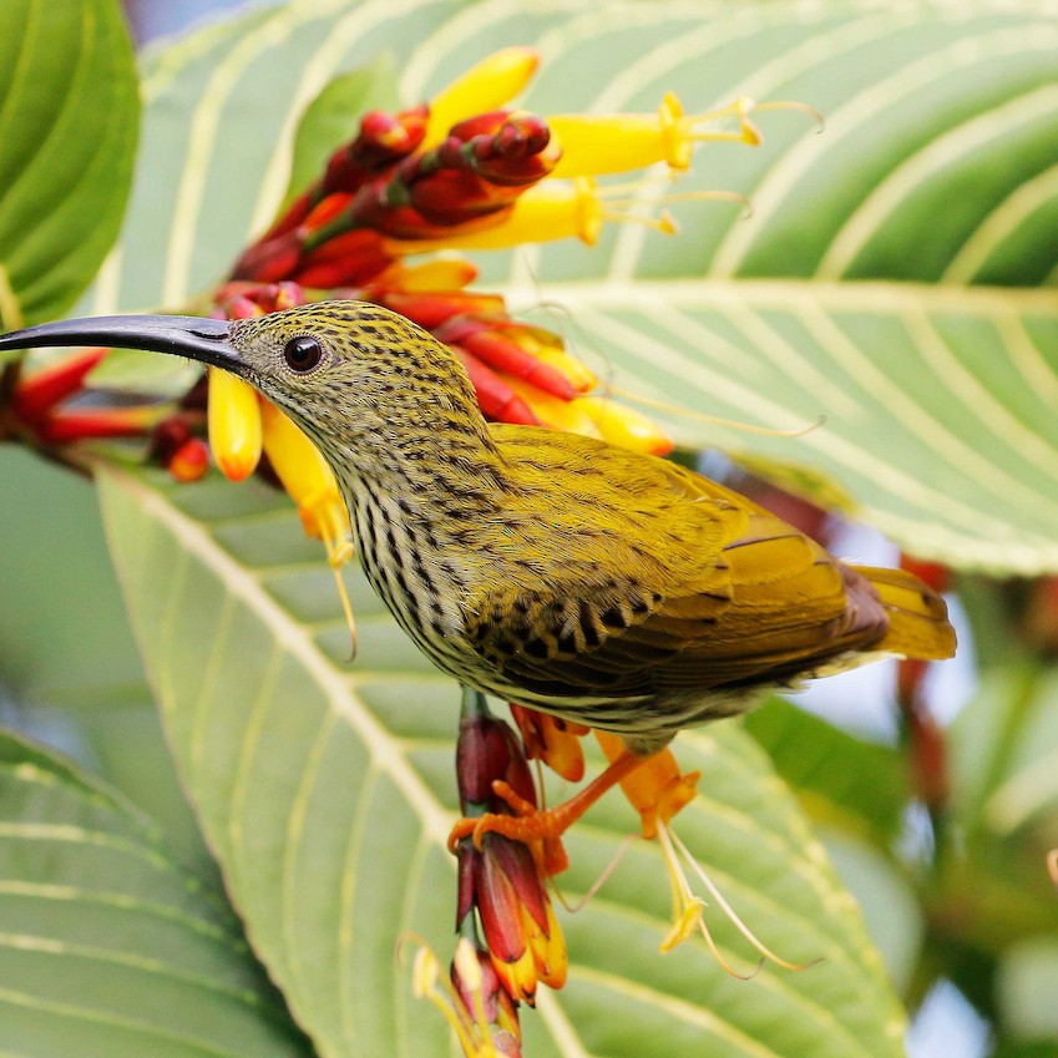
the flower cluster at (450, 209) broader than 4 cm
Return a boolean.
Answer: true
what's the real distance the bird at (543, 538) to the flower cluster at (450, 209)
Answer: approx. 5 cm
